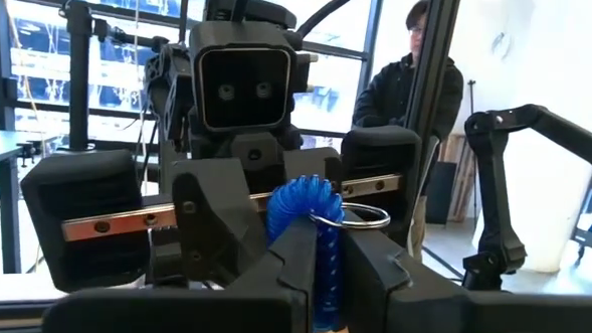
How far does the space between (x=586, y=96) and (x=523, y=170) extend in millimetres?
791

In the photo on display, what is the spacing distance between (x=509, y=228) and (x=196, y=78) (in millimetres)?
692

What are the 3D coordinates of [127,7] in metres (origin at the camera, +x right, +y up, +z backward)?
(-1.376, 1.294, -2.621)

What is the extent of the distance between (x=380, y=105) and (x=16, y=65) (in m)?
2.798

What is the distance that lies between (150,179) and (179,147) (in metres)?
0.675

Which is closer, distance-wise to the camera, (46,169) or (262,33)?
(46,169)

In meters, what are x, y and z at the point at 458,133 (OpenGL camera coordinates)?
(1.738, 0.354, -3.475)

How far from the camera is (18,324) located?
466 millimetres

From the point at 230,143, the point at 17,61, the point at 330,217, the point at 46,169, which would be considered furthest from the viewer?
the point at 17,61

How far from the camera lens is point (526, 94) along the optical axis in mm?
2874

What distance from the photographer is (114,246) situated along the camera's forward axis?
15.3 cm

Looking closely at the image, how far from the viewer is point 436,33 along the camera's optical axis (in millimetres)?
480

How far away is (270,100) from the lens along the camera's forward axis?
0.562 feet

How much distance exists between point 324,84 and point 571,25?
6.954 feet

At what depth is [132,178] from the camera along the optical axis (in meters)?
0.146

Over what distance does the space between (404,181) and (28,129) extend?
3330 mm

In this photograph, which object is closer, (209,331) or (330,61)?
(209,331)

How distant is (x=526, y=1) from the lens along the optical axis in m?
2.741

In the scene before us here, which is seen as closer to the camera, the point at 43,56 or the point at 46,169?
the point at 46,169

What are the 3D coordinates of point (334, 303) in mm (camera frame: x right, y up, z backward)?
(10, -36, -86)

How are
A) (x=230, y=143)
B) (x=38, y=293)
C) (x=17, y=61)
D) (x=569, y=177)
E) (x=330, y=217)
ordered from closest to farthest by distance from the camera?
1. (x=330, y=217)
2. (x=230, y=143)
3. (x=38, y=293)
4. (x=17, y=61)
5. (x=569, y=177)

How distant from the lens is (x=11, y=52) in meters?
2.483

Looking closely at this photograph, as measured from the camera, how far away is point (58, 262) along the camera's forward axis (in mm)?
137
